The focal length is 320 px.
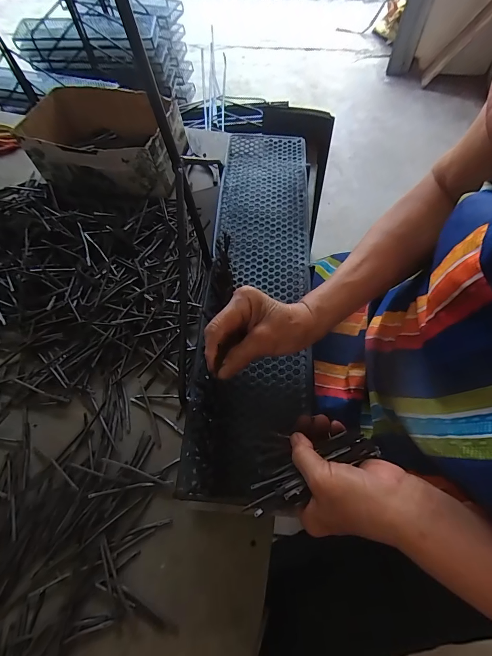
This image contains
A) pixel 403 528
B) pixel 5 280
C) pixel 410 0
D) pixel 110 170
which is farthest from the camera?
pixel 410 0

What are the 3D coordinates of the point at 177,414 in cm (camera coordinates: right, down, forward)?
(-9.5, 12.1, 45.4)

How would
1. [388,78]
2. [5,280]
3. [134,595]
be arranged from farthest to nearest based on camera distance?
1. [388,78]
2. [5,280]
3. [134,595]

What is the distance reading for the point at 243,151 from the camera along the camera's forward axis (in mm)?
594

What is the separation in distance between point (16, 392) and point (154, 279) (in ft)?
0.86

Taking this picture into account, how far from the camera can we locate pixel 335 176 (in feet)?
4.93

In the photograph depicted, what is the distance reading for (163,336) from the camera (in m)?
0.50

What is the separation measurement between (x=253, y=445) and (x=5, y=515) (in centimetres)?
33.1

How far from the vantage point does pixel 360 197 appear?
4.758 feet

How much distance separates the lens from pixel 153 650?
33.3 centimetres

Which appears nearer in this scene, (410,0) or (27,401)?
(27,401)

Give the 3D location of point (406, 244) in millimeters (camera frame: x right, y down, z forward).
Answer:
(164, -86, 333)

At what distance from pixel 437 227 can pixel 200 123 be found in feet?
5.02

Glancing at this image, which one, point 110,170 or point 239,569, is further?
point 110,170

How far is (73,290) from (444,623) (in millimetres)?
666

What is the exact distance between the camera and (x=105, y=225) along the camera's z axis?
57.6 cm

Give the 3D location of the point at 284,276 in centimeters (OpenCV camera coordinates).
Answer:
(5.5, -7.3, 46.5)

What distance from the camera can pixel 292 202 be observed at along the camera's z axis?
526 mm

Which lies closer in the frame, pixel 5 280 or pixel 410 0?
pixel 5 280

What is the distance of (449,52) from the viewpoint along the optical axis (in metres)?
1.69

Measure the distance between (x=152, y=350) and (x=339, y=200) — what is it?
1241 mm

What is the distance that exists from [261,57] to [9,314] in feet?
8.48

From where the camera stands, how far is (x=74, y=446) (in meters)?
0.44
